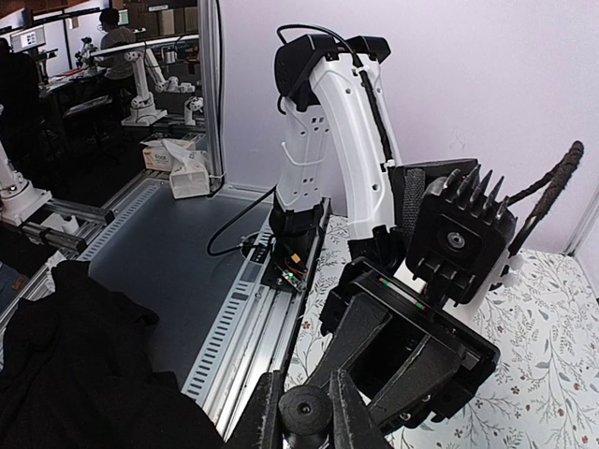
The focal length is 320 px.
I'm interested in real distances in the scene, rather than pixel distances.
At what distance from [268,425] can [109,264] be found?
64.8 cm

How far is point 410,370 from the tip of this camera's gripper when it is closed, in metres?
0.06

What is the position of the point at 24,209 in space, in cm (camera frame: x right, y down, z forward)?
(-75.8, -3.7, 64.6)

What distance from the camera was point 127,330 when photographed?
1.279ft

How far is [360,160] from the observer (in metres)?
0.27

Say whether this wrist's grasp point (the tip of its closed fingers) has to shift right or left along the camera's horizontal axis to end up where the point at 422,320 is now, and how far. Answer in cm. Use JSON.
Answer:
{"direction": "right", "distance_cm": 5.8}

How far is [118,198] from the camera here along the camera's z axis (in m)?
0.77

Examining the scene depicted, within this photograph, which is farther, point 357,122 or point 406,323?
point 357,122

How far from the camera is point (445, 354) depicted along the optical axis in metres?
0.13

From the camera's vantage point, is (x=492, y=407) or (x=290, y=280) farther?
(x=290, y=280)

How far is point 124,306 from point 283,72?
425mm

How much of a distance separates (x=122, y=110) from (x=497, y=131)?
3267mm

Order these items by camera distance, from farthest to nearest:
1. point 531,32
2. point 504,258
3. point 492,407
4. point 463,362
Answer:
point 531,32, point 492,407, point 463,362, point 504,258

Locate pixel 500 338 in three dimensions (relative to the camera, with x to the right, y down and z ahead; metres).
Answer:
(0.363, 0.210, 0.476)

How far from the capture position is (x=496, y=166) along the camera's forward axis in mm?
641

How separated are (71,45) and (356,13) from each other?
416.0 cm

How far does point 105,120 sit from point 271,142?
2.94 m

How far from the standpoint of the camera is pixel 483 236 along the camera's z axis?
94 millimetres

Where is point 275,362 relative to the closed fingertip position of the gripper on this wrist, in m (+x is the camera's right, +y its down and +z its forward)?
(-0.039, 0.157, 0.352)

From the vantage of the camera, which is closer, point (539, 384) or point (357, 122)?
point (357, 122)

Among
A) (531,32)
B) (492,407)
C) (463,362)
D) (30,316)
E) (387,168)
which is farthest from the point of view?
(531,32)

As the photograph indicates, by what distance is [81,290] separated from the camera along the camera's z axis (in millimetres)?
425

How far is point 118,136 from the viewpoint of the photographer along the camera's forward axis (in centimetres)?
284.9

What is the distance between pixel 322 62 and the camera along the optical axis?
0.28 meters

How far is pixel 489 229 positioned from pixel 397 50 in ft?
1.95

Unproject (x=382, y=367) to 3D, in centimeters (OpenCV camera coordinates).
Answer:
(4.4, 7.7, 15.5)

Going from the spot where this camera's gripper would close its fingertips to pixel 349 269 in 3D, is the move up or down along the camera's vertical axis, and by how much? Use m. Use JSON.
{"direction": "up", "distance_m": 0.026}
